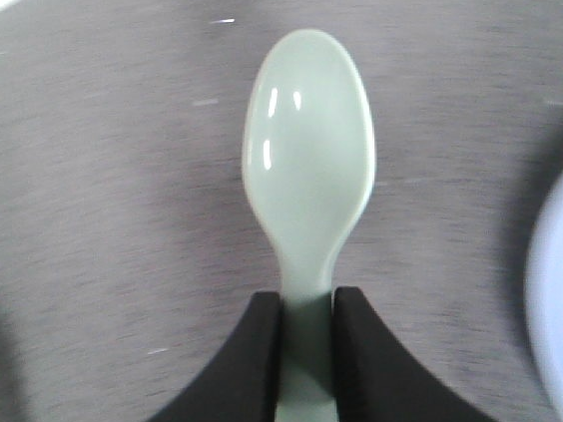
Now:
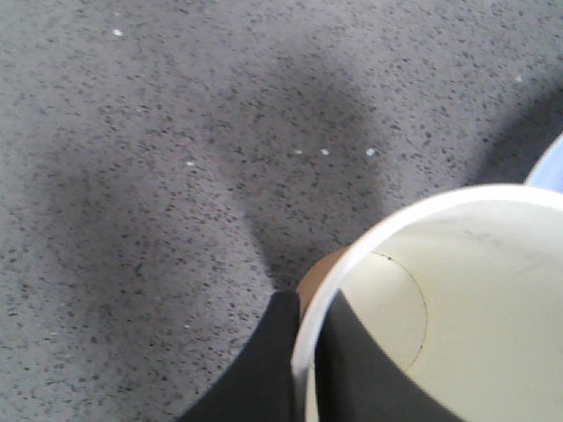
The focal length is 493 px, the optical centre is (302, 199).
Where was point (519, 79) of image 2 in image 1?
[556, 102]
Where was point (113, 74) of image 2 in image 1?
[202, 134]
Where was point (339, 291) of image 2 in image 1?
moved
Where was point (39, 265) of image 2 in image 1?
[152, 291]
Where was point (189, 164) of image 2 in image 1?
hidden
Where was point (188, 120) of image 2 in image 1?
hidden
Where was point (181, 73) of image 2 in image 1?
hidden
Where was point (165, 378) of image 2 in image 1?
hidden
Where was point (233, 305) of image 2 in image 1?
hidden
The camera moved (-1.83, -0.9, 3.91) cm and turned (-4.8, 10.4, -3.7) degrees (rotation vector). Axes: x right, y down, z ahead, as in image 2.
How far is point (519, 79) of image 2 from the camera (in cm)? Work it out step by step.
Same point in image 1: (556, 102)
Lens distortion: small
Corrected for the turn = (556, 102) rotated by (4.8, -10.4, 3.7) degrees = (461, 80)
Disparity in x = 461 - 519 = -58 px
Pixels from centre = 461 - 302 = 159 px
Depth = (focal length × move right - pixels from centre × move ahead) / disparity = (493 × (-1.83) - 159 × 3.91) / (-58) = (-902.19 - 621.69) / (-58) = -1523.88 / (-58) = 26.3 cm
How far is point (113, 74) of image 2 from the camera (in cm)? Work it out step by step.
Same point in image 1: (202, 134)
Lens distortion: small
Corrected for the turn = (202, 134) rotated by (4.8, -10.4, 3.7) degrees = (108, 77)
Disparity in x = 108 - 113 = -5 px, too small to triangulate
Depth ≈ 25.8 cm
